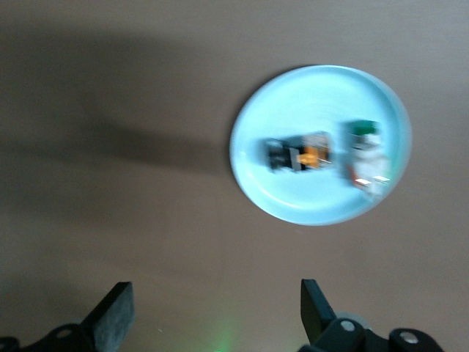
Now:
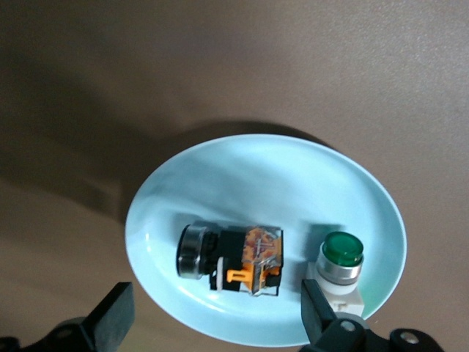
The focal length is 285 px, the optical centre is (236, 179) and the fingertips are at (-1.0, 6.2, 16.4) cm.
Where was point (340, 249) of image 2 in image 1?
[364, 125]
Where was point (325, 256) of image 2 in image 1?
[356, 134]
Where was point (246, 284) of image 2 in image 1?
[311, 165]
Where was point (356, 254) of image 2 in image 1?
[374, 126]
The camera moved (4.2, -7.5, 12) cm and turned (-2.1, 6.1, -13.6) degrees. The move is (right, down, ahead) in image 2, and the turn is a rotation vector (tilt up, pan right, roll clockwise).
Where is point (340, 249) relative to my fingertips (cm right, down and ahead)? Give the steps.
In image 1: (364, 125)
Lens distortion: small
Corrected for the turn = (364, 125) rotated by (2.1, -6.1, 13.6) degrees = (340, 144)
Parallax in y = 144 - 249 = -105 px
Pixels from centre = 144 - 179 = -35 px
Depth = (focal length · move down - pixels from centre · move ahead) / parallax = (285 · (-7.5) - (-35) · 12) / (-105) = (-2137.5 - (-420)) / (-105) = -1717.5 / (-105) = 16.4 cm
Right of the camera = (x - centre x) · depth / focal length = (340 - 236) · 16.4 / 285 = 6.0 cm
Down from the camera = (y - centre y) · depth / focal length = (249 - 179) · 16.4 / 285 = 4.0 cm
Offset = (right, down, depth) - fingertips = (6.0, 4.0, 16.4) - (-1.0, 6.2, 16.4) = (7.0, -2.2, 0.0) cm
Between the fingers? no
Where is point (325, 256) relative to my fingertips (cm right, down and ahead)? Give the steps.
In image 1: (356, 134)
Lens distortion: small
Corrected for the turn = (356, 134) rotated by (2.1, -6.1, 13.6) degrees = (330, 150)
Parallax in y = 150 - 256 = -106 px
Pixels from centre = 150 - 179 = -29 px
Depth = (focal length · move down - pixels from centre · move ahead) / parallax = (285 · (-7.5) - (-29) · 12) / (-106) = (-2137.5 - (-348)) / (-106) = -1789.5 / (-106) = 16.9 cm
Right of the camera = (x - centre x) · depth / focal length = (325 - 236) · 16.9 / 285 = 5.3 cm
Down from the camera = (y - centre y) · depth / focal length = (256 - 179) · 16.9 / 285 = 4.6 cm
Offset = (right, down, depth) - fingertips = (5.3, 4.6, 16.9) - (-1.0, 6.2, 16.4) = (6.3, -1.6, 0.5) cm
Between the fingers? no
